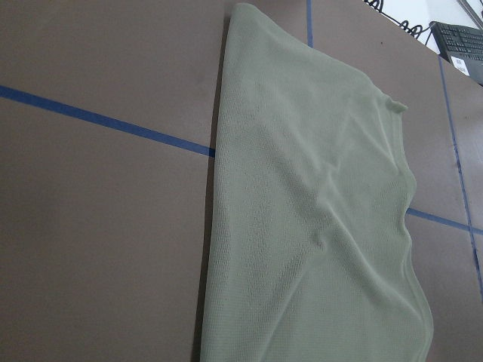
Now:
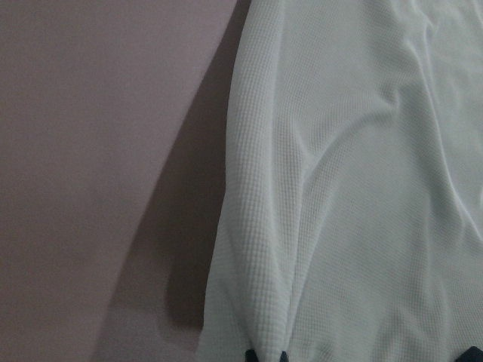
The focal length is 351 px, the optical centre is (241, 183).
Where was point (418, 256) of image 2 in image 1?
[365, 341]
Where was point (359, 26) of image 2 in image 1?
[285, 201]
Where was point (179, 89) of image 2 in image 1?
[187, 315]
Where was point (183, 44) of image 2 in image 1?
[182, 284]
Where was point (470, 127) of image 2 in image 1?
[378, 225]
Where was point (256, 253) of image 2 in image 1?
out of view
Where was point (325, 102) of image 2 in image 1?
[277, 271]
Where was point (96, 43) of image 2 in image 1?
[134, 315]
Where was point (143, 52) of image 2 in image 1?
[161, 304]
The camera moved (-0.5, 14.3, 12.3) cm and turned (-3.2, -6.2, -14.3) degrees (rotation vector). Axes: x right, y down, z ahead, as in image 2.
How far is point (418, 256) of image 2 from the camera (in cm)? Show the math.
Same point in image 1: (365, 341)
Lens distortion: small
Corrected for the turn = (365, 341) rotated by (3.2, 6.2, 14.3) degrees = (363, 354)
Disparity in y = 354 - 256 = 98 px
Pixels from centre = 354 - 183 = 171 px
Depth = (focal length * move down - pixels from centre * move ahead) / disparity = (351 * 14.3 - 171 * 12.3) / 98 = (5019.3 - 2103.3) / 98 = 2916 / 98 = 29.8 cm
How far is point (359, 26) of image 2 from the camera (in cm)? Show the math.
Same point in image 1: (285, 201)
Lens distortion: small
Corrected for the turn = (285, 201) rotated by (3.2, 6.2, 14.3) degrees = (320, 197)
Disparity in y = 197 - 26 = 171 px
Pixels from centre = 197 - 183 = 14 px
Depth = (focal length * move down - pixels from centre * move ahead) / disparity = (351 * 14.3 - 14 * 12.3) / 171 = (5019.3 - 172.2) / 171 = 4847.1 / 171 = 28.3 cm
